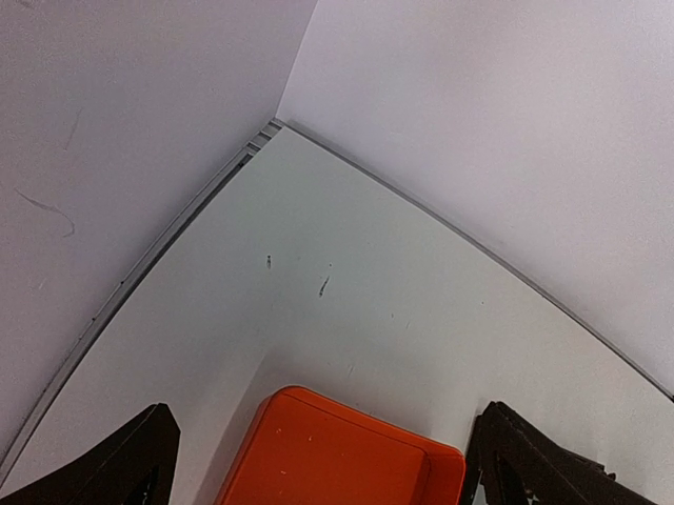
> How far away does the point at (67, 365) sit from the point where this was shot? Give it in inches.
9.8 in
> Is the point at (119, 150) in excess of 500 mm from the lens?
Nope
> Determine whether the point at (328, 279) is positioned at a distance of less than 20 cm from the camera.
Nope
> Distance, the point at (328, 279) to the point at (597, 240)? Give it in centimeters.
39.6 cm
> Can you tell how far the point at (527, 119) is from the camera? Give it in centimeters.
35.7 cm
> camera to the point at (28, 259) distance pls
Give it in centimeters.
16.5 cm
